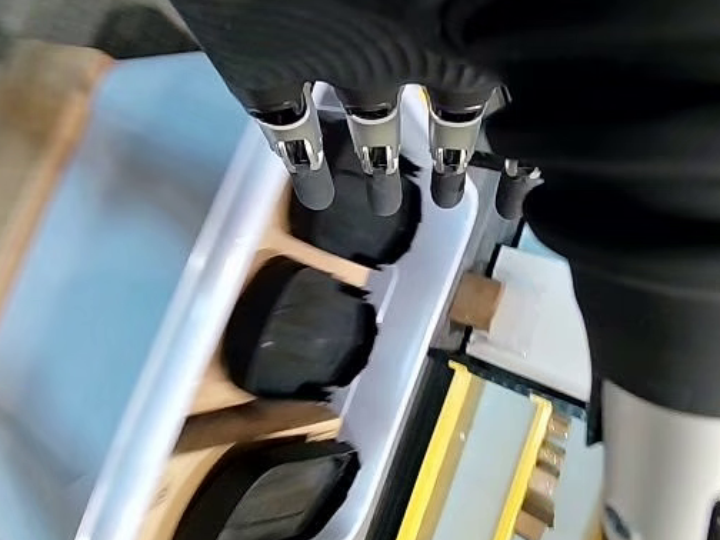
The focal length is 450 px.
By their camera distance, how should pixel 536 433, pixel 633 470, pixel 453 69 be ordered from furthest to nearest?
1. pixel 536 433
2. pixel 453 69
3. pixel 633 470

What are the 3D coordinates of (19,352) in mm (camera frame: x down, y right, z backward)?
(65, -262, -373)

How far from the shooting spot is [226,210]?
266 millimetres

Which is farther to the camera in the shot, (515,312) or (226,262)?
(515,312)

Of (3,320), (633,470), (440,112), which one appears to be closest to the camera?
(633,470)

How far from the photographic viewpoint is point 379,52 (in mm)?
80

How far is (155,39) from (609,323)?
635mm

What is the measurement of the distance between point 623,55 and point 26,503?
417 mm

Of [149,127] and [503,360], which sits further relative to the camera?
[503,360]

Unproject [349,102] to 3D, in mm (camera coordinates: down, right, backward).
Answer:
(-46, -3, -128)

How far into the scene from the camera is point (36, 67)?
0.451 meters

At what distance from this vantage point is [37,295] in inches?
14.92

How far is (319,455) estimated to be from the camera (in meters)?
0.453

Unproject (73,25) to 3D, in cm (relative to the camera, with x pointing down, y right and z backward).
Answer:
(-25.0, -29.1, -50.8)

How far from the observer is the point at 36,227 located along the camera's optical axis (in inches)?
16.05

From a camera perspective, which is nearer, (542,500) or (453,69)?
(453,69)

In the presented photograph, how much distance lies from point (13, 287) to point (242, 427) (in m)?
0.221

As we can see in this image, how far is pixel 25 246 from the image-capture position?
0.407m

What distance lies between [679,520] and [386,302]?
542mm

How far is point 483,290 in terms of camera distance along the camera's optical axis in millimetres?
1460

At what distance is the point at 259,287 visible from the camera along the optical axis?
1.203ft

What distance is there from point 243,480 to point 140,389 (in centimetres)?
14.6

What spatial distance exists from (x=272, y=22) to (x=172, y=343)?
222 mm
